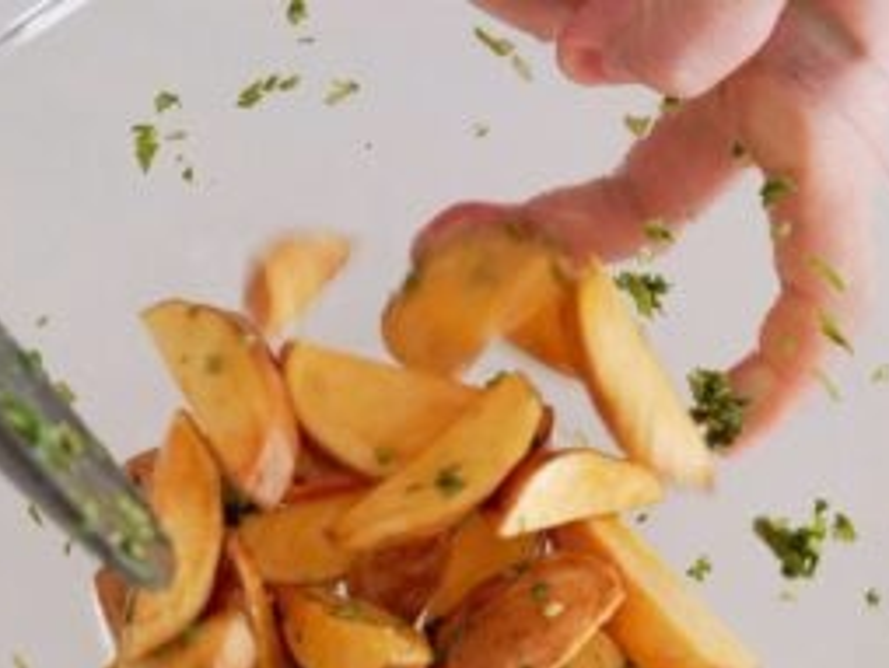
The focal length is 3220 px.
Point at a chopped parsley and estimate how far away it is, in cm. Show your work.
Position in the image: (803, 540)
Opposite edges: (768, 547), (852, 526)
Size in pixels = sqrt((852 - 768)^2 + (547 - 526)^2) = 87 px
Real size: about 2.4 cm
Distance from the camera = focal length * real size / size in pixels = 3220 * 2.4 / 87 = 88.8 cm
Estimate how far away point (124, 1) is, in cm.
91.7
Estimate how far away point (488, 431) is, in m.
0.849
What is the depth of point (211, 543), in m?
0.846
